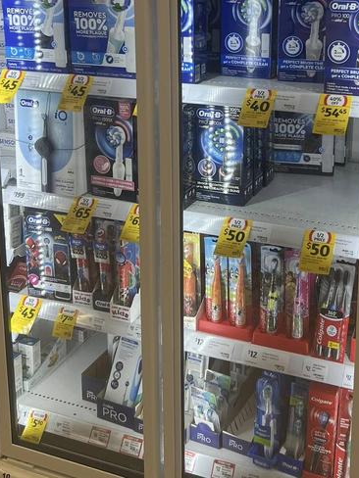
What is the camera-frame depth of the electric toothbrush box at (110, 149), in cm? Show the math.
Edges: (109, 97), (111, 197)
Physical size across the line of sight ≈ 29.4 cm
Size in the image = √((111 − 109)² + (197 − 97)²) = 100 px
Focal length ≈ 720 px
Depth = focal length × physical size / size in the image = 720 × 29.4 / 100 = 211.7 cm
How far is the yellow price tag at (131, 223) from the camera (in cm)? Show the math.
Edges: (133, 204), (131, 242)
Physical size across the line of sight ≈ 10.5 cm
Size in the image = √((133 − 131)² + (242 − 204)²) = 38 px
Depth = focal length × physical size / size in the image = 720 × 10.5 / 38 = 198.9 cm
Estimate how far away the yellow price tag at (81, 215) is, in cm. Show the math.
Edges: (87, 195), (70, 234)
Physical size across the line of sight ≈ 12.0 cm
Size in the image = √((87 − 70)² + (234 − 195)²) = 43 px
Depth = focal length × physical size / size in the image = 720 × 12.0 / 43 = 200.9 cm
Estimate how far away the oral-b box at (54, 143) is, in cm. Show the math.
Edges: (51, 91), (54, 193)
Physical size across the line of sight ≈ 30.9 cm
Size in the image = √((54 − 51)² + (193 − 91)²) = 102 px
Depth = focal length × physical size / size in the image = 720 × 30.9 / 102 = 218.1 cm
